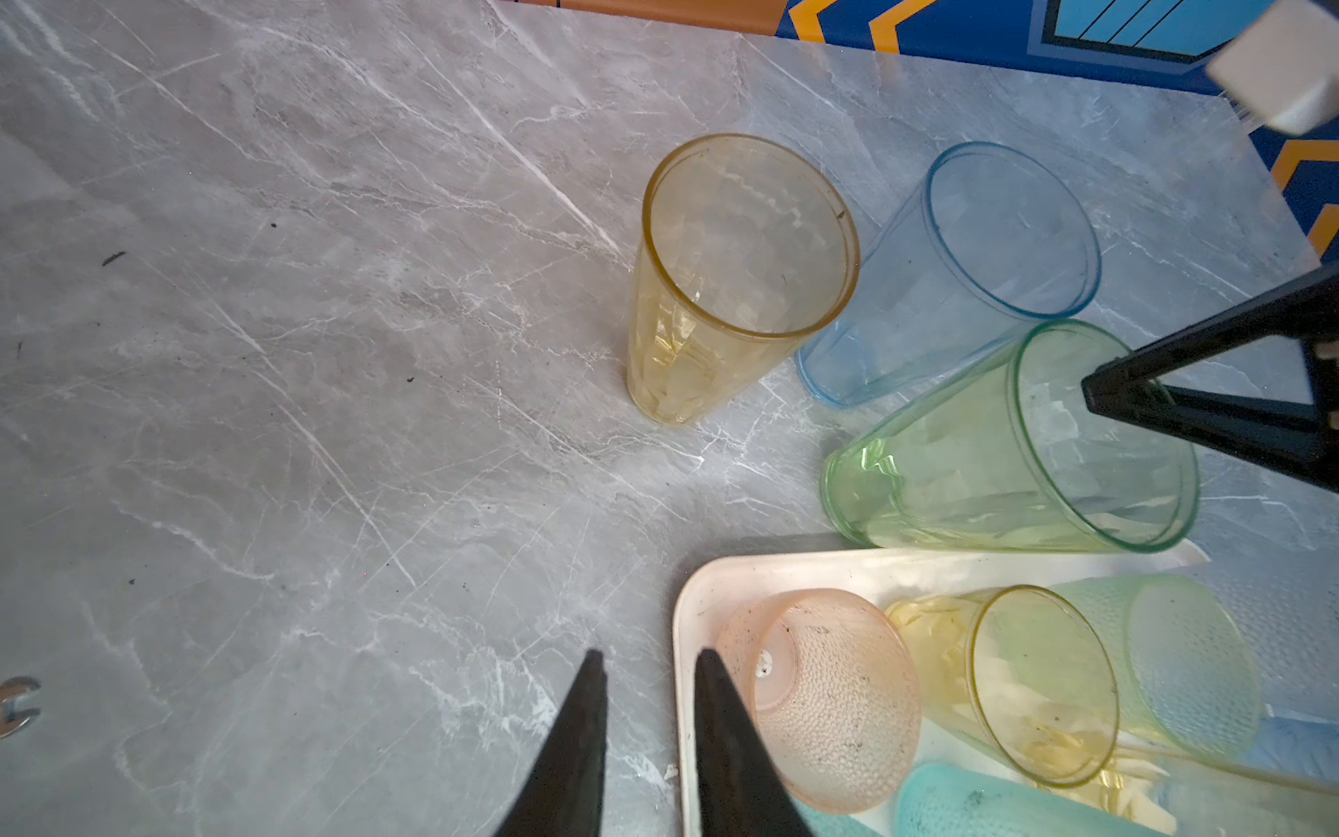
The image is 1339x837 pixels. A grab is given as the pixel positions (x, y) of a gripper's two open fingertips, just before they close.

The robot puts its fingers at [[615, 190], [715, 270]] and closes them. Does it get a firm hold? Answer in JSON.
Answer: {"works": true}

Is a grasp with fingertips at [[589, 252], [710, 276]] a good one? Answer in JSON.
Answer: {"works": true}

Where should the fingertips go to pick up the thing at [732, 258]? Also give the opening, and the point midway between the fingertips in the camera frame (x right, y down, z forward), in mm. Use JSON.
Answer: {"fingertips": [[616, 290], [824, 348]], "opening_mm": 90, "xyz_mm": [29, -34, 194]}

